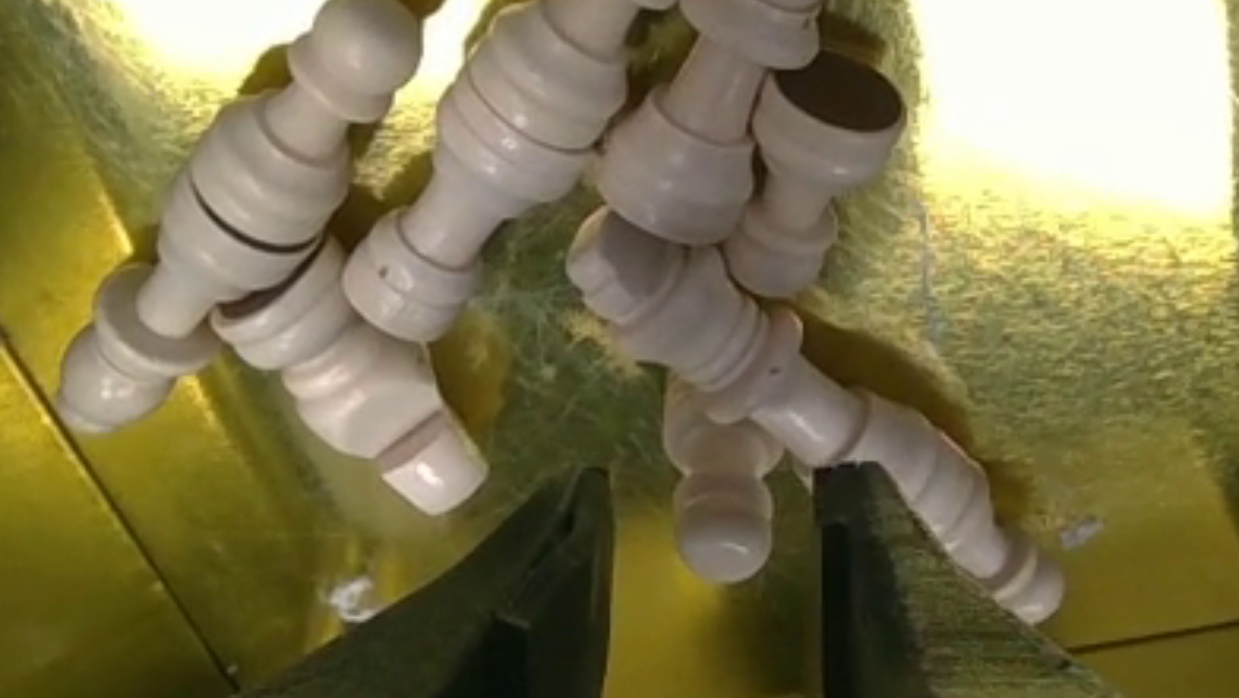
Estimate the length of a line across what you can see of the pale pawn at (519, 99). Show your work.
Real span ≈ 1.5 cm
Endpoints: (464, 63), (588, 145)
Span in the image = √((588 − 464)² + (145 − 63)²) = 149 px
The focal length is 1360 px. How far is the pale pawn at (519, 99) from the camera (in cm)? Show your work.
Distance from the camera = focal length × real span / span in the image = 1360 × 1.5 / 149 = 13.7 cm
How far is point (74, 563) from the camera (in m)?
0.17
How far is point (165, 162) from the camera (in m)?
0.15
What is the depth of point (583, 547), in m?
0.11
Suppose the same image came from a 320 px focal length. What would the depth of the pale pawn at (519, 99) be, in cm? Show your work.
Distance from the camera = focal length × real span / span in the image = 320 × 1.5 / 149 = 3.2 cm
